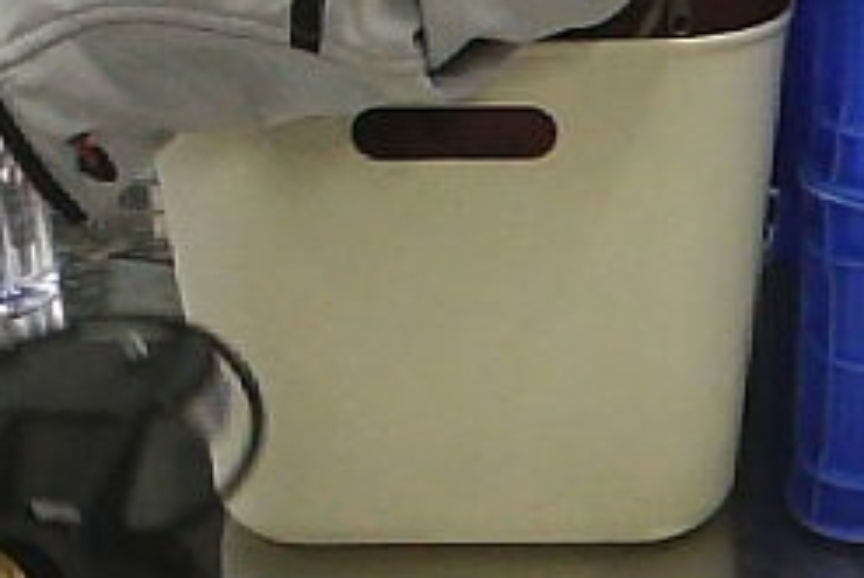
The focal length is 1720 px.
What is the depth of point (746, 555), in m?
0.740
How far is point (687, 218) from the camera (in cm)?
66.0
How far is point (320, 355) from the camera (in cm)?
68.2
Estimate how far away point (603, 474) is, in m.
0.711
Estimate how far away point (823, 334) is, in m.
0.711
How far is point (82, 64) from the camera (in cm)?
54.2
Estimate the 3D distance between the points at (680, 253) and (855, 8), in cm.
11.4
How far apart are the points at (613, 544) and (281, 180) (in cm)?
21.1
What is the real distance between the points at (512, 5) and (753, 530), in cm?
30.0
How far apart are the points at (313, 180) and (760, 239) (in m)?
0.176
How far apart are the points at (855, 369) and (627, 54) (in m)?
0.168
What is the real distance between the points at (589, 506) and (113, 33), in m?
0.287
